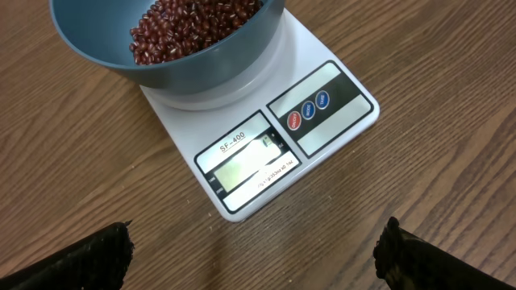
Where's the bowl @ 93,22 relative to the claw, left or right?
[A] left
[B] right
A
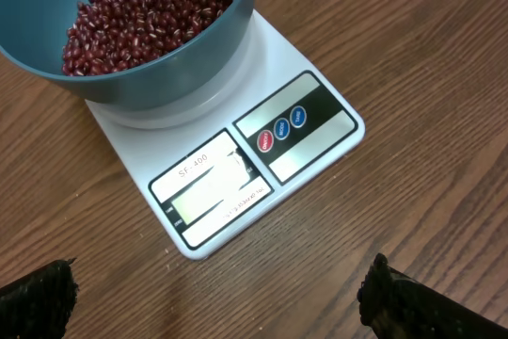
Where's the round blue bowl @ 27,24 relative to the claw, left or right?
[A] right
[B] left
B
